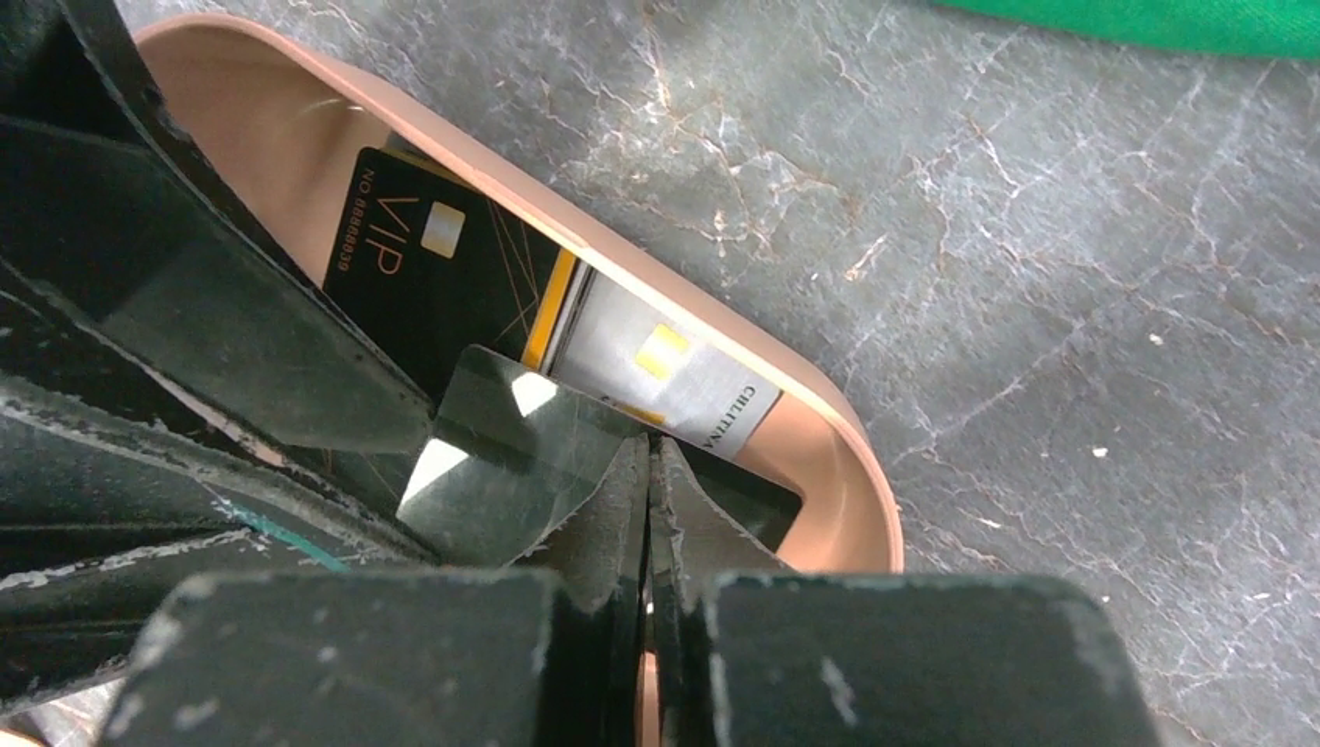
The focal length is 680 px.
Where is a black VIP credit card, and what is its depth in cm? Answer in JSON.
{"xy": [447, 276], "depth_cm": 15.4}
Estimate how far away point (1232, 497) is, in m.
0.14
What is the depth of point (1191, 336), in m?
0.14
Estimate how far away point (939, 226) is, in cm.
14.4
